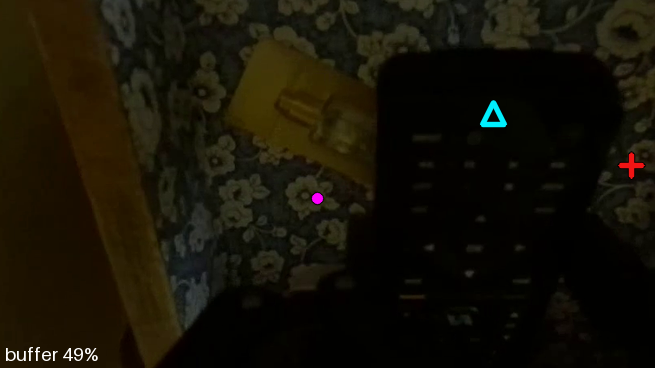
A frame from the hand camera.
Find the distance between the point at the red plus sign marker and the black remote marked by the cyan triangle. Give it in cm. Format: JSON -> {"answer_cm": 9.5}
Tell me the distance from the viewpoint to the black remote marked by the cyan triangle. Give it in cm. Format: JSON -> {"answer_cm": 12.3}
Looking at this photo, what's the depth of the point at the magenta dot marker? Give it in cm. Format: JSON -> {"answer_cm": 19.9}
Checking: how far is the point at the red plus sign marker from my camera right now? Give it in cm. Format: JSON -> {"answer_cm": 19.0}
